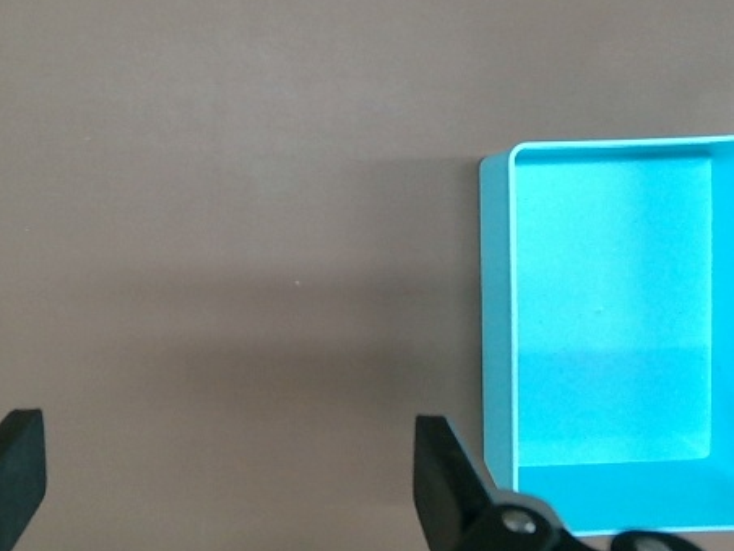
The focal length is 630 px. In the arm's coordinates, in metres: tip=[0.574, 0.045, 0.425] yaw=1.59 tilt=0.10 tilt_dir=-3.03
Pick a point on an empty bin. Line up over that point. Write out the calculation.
Empty bin: pixel (496, 295)
Spot straight below the gripper: (265, 254)
Gap right in the image: about 0.201 m
Gap up in the image: about -0.034 m
Image right, in the arm's axes = (cos(yaw), sin(yaw)) = (cos(1.59), sin(1.59)) = (-0.019, 1.000)
Image up, in the arm's axes = (-sin(yaw), cos(yaw)) = (-1.000, -0.019)
Move = gap right * image right + gap up * image up = 0.201 * (-0.019, 1.000) + (-0.034) * (-1.000, -0.019) = (0.030, 0.202) m
Goal = tip + move = (0.574, 0.045) + (0.030, 0.202) = (0.604, 0.247) m
Distance to move = sqrt(0.030^2 + 0.202^2) = 0.204 m
Lined up to begin with (within 0.02 m)? 0.204 >= 0.02, so no
